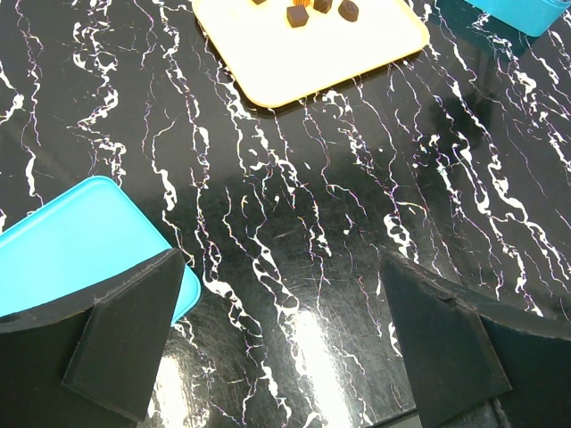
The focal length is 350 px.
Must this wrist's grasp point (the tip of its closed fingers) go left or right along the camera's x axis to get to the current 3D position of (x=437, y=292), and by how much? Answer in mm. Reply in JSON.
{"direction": "right", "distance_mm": 45}

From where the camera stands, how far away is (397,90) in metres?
0.491

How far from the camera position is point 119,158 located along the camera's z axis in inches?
15.93

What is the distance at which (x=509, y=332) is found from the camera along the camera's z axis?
0.219ft

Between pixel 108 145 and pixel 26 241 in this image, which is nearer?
pixel 26 241

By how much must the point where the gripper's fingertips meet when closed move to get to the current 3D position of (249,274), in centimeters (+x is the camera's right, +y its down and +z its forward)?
(-3.9, 4.2, 22.8)

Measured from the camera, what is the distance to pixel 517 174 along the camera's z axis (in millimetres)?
467

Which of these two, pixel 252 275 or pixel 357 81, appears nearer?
pixel 252 275

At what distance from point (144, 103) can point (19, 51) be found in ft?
0.576

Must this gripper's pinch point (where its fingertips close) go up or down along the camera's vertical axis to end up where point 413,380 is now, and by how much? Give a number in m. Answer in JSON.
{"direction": "down", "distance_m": 0.035}

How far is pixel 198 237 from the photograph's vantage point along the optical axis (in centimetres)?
38.4

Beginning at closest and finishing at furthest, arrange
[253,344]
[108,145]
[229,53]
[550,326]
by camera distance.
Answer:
[550,326]
[253,344]
[108,145]
[229,53]

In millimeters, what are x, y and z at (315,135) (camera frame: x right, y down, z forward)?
(37, -106, 449)

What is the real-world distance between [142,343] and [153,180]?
321mm

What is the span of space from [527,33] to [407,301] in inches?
25.89

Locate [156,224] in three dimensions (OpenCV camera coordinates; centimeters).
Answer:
(-14.4, 0.8, 38.3)

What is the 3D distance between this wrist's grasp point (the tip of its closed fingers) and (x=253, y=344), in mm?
235

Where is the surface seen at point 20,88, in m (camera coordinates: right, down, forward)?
(-0.325, -0.157, 0.420)

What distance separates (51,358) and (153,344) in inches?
2.09

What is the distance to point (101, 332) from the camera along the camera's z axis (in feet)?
0.280

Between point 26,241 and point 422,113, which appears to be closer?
point 26,241

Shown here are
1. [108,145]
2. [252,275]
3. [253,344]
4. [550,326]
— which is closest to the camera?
[550,326]

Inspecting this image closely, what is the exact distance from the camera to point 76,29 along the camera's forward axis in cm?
46.0

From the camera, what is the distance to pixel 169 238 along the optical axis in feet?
1.246

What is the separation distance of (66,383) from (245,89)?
42.3 centimetres

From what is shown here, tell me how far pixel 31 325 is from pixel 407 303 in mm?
107

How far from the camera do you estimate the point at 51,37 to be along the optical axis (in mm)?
452
